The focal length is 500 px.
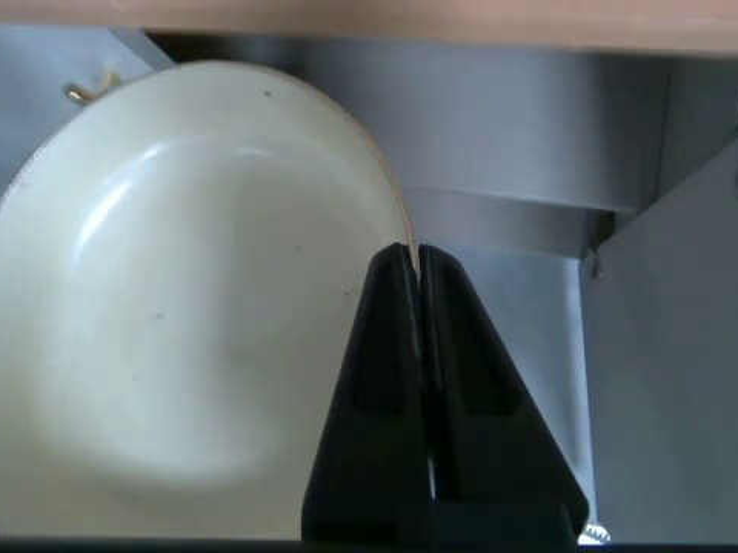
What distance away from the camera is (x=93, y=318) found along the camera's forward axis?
189 millimetres

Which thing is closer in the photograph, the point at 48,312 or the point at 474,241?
the point at 48,312

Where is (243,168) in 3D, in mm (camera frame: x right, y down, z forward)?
(-46, -40, 184)

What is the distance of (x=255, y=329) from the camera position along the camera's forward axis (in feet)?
0.599

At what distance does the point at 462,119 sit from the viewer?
1.784 feet

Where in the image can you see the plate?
[179,292]

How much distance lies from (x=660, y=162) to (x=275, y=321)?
0.454 meters

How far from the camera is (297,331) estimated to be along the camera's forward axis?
7.05 inches

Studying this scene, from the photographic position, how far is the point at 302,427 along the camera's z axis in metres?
0.176

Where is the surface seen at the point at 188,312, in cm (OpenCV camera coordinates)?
(-6.6, 1.3, 18.6)

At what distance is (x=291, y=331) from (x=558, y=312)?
0.737 meters

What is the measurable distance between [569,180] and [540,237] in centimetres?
27.3

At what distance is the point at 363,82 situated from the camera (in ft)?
1.888

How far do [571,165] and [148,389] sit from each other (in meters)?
0.459

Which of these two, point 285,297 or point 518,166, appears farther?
point 518,166

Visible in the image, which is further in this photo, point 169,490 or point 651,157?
point 651,157

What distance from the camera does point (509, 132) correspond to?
529mm

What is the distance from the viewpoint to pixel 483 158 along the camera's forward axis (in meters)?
0.532
